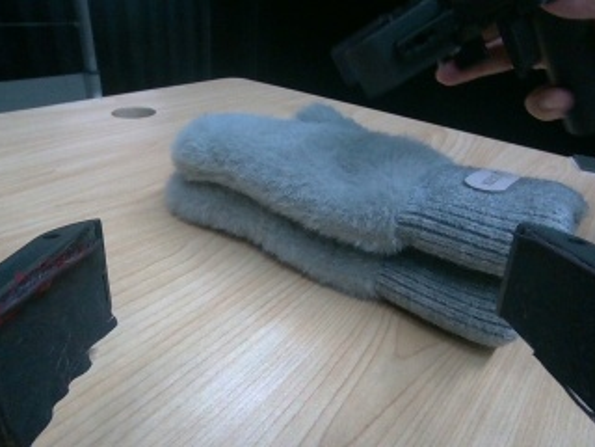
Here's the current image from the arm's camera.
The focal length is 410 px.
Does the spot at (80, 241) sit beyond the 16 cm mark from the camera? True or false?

false

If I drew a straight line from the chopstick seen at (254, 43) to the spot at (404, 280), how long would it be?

This image doesn't seem to have a chopstick in it.

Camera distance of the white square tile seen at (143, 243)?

I don't see a white square tile.

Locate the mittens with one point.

(337, 187)

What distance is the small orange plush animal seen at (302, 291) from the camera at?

The camera can't see the small orange plush animal from here.

